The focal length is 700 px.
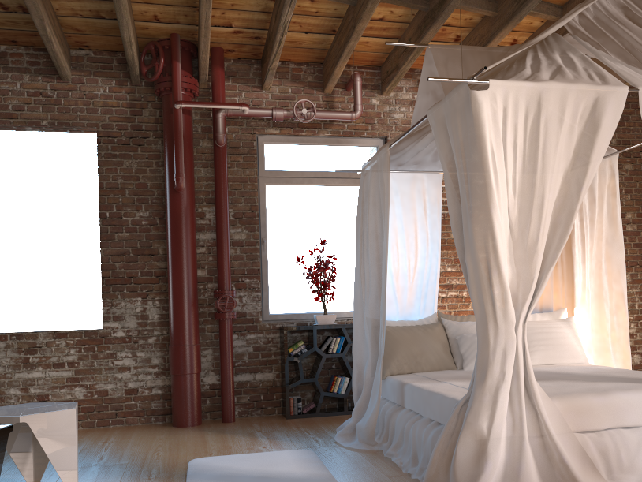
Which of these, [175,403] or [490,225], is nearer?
[490,225]

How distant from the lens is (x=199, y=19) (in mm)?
5477

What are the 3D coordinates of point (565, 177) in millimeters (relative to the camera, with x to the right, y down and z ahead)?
(1247, -324, 3511)

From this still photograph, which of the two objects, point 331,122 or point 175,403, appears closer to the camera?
point 175,403

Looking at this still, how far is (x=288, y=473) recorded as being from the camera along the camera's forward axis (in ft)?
13.6

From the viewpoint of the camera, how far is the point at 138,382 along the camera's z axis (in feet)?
20.9

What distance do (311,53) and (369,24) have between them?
0.76m

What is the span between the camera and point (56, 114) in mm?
6478

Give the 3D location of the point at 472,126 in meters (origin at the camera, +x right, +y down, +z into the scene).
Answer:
(0.74, -0.56, 3.42)

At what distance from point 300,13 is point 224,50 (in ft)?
3.26

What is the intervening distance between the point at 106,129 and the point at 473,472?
4.75 metres

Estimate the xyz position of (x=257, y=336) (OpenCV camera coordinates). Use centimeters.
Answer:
(-60, 90, 659)

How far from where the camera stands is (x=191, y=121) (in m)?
6.44

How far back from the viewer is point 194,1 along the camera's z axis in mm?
5724

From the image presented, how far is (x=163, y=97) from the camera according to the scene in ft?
21.1

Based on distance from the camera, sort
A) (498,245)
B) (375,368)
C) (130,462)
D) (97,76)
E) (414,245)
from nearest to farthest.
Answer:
(498,245) < (130,462) < (375,368) < (414,245) < (97,76)

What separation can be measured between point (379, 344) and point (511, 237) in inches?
68.4

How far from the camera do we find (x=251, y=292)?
662 centimetres

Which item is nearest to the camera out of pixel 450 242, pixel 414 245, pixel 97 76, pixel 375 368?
pixel 375 368

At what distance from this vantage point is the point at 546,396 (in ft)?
11.3

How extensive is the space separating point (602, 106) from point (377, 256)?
6.75 feet

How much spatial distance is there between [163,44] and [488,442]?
4656mm

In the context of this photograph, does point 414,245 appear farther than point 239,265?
No
